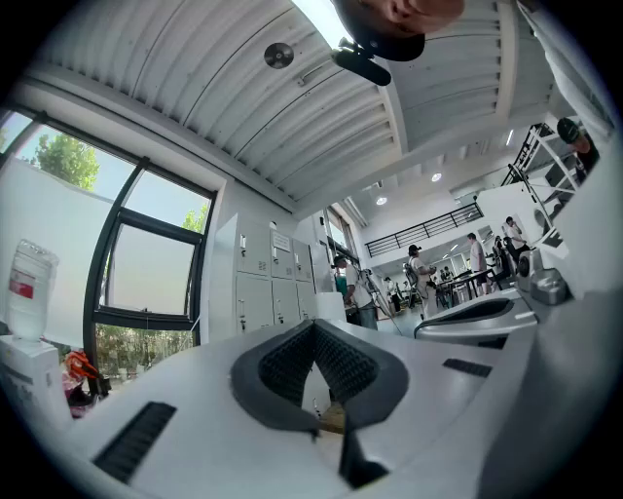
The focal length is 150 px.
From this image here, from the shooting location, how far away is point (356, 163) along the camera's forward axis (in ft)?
6.175

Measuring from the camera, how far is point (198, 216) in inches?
53.74

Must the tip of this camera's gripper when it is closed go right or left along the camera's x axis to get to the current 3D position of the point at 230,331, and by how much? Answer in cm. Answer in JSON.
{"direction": "left", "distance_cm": 46.9}

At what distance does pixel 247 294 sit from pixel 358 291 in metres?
1.585

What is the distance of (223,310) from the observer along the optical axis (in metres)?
0.791

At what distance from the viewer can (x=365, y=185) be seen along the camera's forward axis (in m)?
1.958

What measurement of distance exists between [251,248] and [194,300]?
774 mm

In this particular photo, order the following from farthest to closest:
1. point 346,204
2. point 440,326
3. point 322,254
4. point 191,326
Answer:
point 346,204 > point 322,254 > point 191,326 > point 440,326

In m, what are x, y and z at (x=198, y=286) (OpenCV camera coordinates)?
(-1.045, 0.335, 1.127)

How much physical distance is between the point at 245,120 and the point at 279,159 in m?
0.618

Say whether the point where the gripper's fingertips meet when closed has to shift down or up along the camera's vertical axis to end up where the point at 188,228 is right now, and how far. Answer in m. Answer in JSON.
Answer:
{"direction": "up", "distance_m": 0.268}

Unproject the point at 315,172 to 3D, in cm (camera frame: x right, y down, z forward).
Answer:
(4.9, -110.0, 194.5)

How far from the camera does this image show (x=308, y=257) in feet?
5.246

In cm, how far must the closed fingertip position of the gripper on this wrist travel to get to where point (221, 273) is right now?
102.9

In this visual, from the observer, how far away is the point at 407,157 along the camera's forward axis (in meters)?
1.540

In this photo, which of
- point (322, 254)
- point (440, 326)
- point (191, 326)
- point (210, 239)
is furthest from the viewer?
point (322, 254)

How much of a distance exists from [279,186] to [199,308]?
6.128ft

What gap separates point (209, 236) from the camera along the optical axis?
1.291 m

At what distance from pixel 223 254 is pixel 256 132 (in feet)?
4.403

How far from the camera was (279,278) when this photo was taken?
3.729ft

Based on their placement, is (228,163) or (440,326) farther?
(228,163)

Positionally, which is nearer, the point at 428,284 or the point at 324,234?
the point at 428,284

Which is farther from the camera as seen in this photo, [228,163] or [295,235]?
[295,235]

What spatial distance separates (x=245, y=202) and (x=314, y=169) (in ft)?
3.391

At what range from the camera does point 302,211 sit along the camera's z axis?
2.317 meters

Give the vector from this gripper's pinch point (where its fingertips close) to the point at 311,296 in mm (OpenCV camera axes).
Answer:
(-22, 412, 1292)

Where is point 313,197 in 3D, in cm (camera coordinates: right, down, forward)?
(2.4, -82.1, 223.8)
